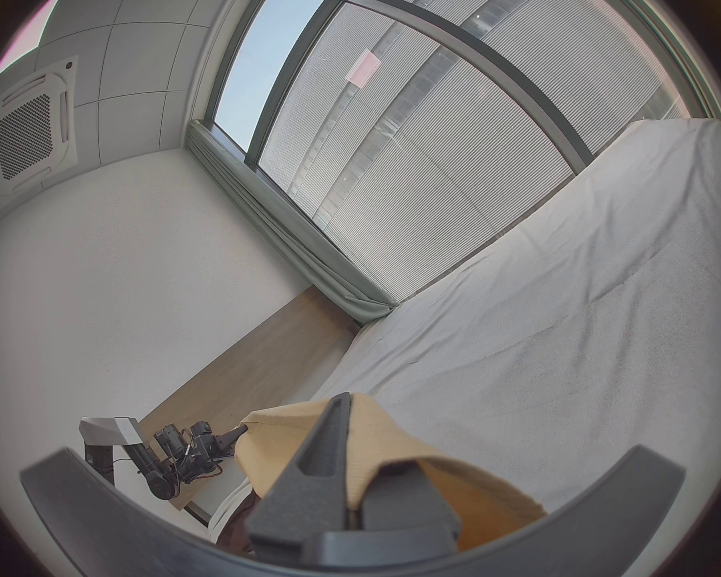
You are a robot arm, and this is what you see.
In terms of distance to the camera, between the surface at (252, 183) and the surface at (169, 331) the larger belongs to the surface at (252, 183).
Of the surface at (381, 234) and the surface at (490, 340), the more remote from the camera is the surface at (381, 234).
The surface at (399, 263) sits 128 cm from the camera.
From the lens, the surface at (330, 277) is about 134 cm away.
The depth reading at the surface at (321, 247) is 130 cm.
